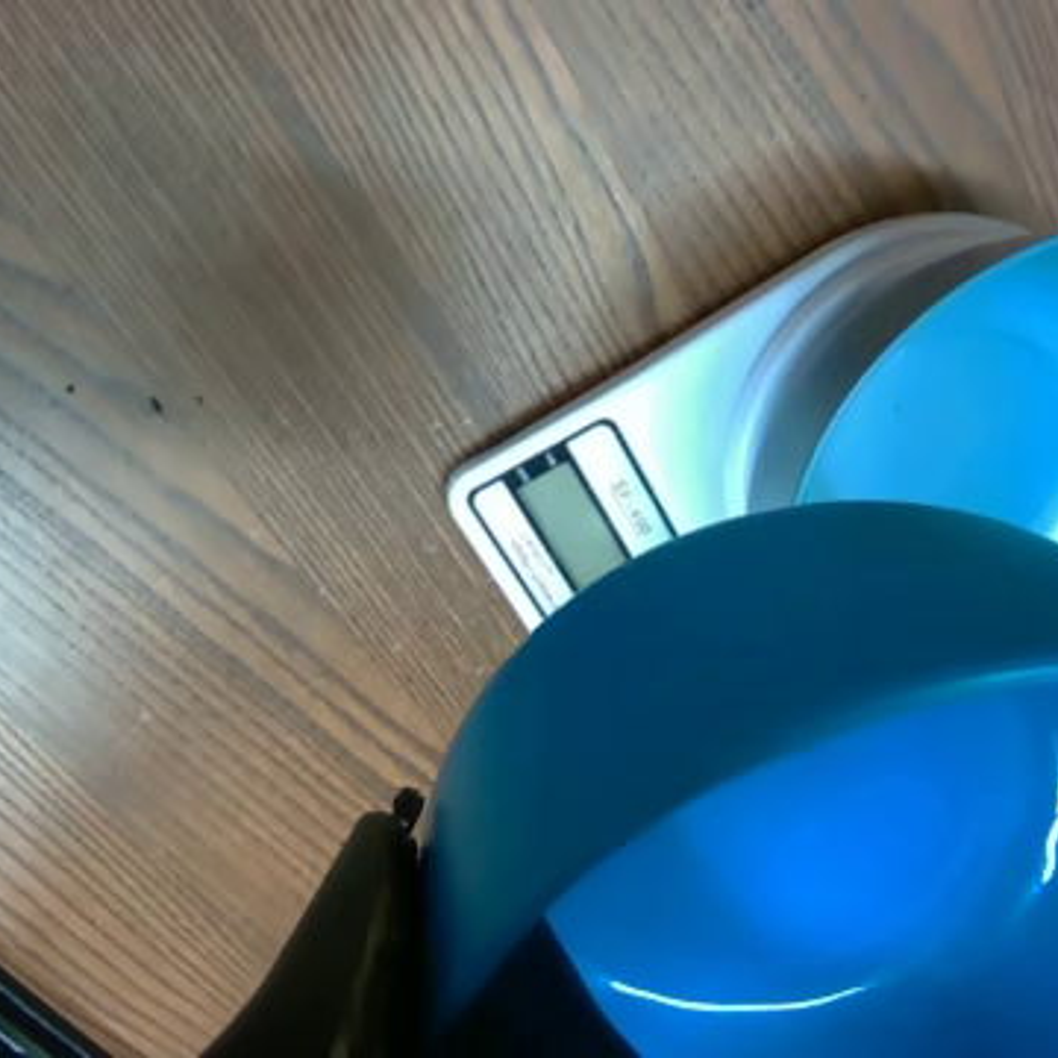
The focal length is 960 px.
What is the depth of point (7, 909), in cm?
37.9
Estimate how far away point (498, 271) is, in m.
0.310
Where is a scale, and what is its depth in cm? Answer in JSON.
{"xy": [677, 451], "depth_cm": 31.8}
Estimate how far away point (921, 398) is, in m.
0.303
